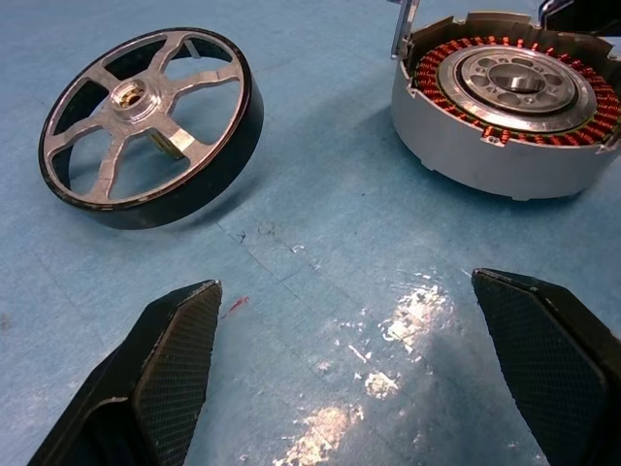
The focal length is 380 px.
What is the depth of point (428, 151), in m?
0.137
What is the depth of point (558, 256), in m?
0.127
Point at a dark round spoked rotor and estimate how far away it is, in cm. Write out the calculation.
Position in the image: (123, 96)
Edges: (47, 183), (253, 80)
Size in pixels = √((253 - 47)² + (183 - 80)²) = 230 px
Physical size ≈ 7.6 cm
Depth = focal length · physical size / size in pixels = 380 · 7.6 / 230 = 12.6 cm
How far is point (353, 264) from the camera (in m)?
0.123
